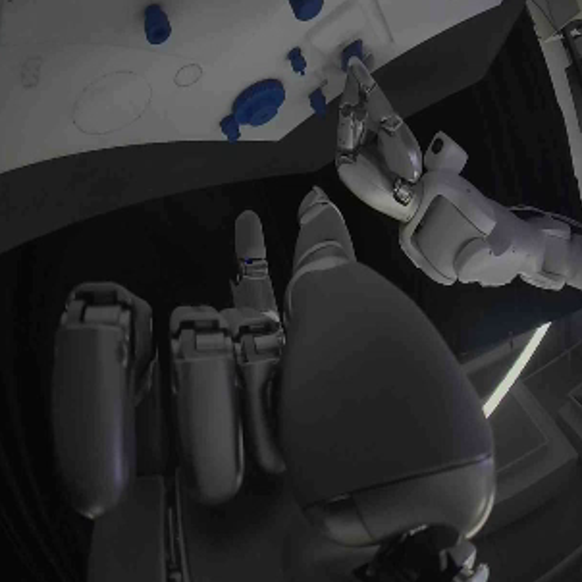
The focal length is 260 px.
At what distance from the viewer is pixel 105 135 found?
0.630 ft

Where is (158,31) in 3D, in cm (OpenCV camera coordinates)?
(-7.2, -10.9, 10.1)

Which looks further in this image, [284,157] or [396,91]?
[284,157]

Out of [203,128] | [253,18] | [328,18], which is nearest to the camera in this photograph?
[253,18]

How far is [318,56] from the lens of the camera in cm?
24.6

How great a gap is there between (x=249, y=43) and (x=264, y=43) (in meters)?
0.017

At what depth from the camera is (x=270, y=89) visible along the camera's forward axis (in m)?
0.253

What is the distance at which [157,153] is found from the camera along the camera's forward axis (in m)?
0.282

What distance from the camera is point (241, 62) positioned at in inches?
8.08

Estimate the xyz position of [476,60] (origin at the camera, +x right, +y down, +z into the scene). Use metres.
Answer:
(0.417, -0.420, 0.404)

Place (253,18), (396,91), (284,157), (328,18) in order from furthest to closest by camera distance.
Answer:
(284,157), (396,91), (328,18), (253,18)

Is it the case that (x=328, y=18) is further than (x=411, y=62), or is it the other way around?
(x=411, y=62)

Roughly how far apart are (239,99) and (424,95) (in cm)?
56.0

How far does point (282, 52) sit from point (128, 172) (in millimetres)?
218

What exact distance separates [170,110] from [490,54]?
65.1cm

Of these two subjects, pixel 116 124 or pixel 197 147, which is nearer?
pixel 116 124

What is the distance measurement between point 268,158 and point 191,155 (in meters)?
0.231

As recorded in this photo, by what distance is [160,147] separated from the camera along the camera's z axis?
0.274 m

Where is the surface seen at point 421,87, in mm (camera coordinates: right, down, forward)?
(296, -376, 481)

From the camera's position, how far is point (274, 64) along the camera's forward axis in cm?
23.1

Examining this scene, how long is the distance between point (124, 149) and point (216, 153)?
0.168 m

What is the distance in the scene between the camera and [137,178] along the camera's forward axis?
1.010 feet

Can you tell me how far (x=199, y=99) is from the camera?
22.8cm
